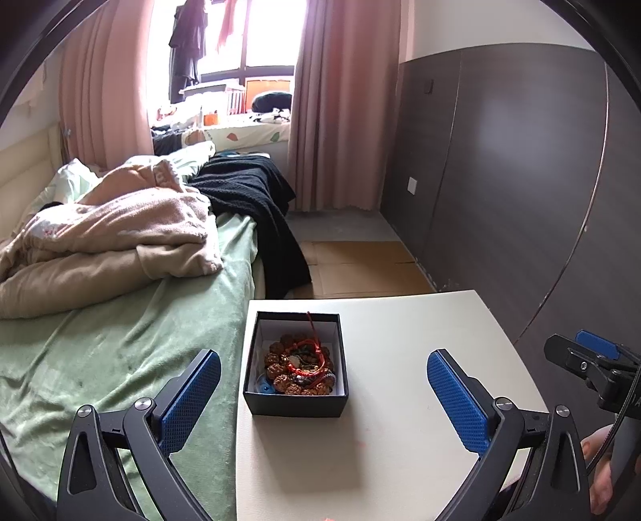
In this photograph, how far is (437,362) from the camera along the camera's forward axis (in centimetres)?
9.7

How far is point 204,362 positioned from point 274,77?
8.376 ft

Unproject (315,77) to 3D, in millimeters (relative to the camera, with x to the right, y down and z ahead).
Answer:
(-38, -1176, 1087)

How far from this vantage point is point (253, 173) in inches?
37.18

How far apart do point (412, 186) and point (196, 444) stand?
4.803ft

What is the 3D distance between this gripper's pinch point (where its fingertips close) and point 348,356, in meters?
0.209

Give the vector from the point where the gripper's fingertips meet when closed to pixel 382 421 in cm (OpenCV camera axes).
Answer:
(7.1, 13.2, 11.9)

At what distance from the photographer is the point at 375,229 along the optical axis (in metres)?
1.594

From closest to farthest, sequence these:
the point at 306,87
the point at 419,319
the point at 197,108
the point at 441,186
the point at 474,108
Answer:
the point at 419,319, the point at 474,108, the point at 441,186, the point at 306,87, the point at 197,108

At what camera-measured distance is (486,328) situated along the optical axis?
362 mm

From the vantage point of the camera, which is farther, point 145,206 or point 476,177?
point 476,177

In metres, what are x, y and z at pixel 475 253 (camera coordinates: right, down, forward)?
(0.606, -0.099, 0.840)

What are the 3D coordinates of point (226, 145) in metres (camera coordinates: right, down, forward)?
(-0.638, -0.885, 1.384)

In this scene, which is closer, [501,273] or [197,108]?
[501,273]

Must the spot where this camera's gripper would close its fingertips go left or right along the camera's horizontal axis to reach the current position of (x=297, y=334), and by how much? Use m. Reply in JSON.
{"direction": "left", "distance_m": 0.031}

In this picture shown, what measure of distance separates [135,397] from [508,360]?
554mm

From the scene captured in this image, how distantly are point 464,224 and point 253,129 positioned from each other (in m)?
1.380

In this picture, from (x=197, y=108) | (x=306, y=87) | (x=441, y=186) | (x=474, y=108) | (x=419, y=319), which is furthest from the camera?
(x=197, y=108)

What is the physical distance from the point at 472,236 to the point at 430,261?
342mm

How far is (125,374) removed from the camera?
0.245m

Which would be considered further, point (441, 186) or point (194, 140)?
point (194, 140)

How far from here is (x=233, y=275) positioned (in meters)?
0.454

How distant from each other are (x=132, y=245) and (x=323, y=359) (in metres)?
0.415

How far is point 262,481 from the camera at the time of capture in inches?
7.15

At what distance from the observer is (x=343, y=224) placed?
63.51 inches

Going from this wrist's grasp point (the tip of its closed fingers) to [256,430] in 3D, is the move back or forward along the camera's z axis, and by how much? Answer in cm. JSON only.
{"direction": "forward", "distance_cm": 9.9}

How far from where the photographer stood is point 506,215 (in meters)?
0.650
